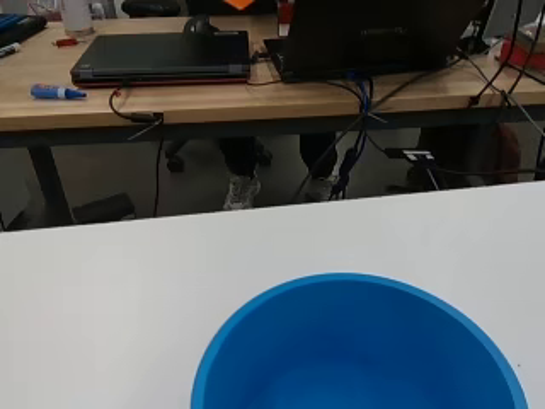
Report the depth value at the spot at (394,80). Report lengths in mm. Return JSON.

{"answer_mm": 1091}

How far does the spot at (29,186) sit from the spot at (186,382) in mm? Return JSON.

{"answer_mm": 1896}

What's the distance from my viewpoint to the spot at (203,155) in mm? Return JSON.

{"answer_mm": 2301}

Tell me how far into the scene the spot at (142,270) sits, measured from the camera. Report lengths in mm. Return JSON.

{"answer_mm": 474}

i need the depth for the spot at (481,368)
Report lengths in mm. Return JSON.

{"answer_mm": 284}

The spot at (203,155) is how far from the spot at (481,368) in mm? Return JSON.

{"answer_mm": 2085}

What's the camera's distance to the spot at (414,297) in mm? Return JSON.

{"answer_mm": 305}

